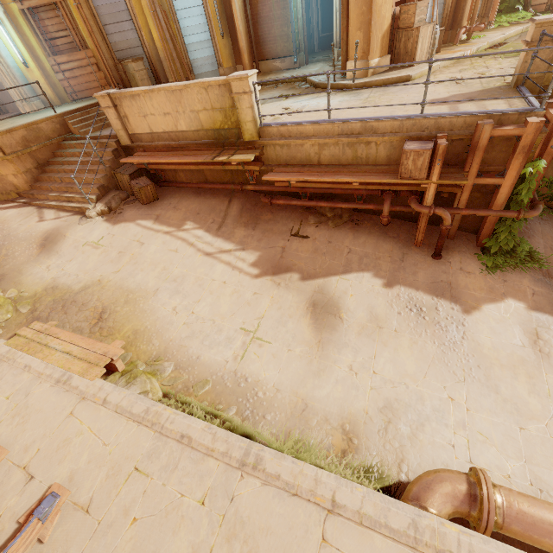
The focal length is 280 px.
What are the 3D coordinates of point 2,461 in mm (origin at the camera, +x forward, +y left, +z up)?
(4070, 4039, -2728)

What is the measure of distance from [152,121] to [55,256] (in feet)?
16.1

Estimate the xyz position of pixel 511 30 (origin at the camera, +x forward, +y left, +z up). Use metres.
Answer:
(10.67, -9.09, 9.49)

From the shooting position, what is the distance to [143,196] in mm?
9016

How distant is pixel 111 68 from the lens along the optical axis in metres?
11.9

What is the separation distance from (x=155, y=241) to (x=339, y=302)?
5510 millimetres

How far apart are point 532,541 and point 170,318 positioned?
6.72 m

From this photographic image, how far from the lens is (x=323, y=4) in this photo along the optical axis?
16.5 metres

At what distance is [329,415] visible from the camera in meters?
4.91

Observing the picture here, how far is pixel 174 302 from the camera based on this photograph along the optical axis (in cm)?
675

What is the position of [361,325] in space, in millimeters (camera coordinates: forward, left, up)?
(6152, -1894, -1086)

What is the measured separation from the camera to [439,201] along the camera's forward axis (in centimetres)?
695

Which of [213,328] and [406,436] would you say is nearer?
[406,436]

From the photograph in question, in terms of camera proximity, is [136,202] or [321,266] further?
[136,202]

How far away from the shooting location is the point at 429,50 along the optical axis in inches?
357

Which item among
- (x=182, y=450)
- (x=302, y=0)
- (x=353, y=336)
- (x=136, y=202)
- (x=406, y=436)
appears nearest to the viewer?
(x=182, y=450)

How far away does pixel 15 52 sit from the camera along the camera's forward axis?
10.6 metres

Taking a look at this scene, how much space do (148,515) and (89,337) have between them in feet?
13.1

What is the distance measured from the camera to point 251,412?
491 centimetres

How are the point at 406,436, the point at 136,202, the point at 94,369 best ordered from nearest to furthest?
the point at 406,436, the point at 94,369, the point at 136,202

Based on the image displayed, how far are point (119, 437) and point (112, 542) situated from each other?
118cm

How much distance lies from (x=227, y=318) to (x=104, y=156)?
7558mm

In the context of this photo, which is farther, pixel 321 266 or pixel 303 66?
pixel 303 66
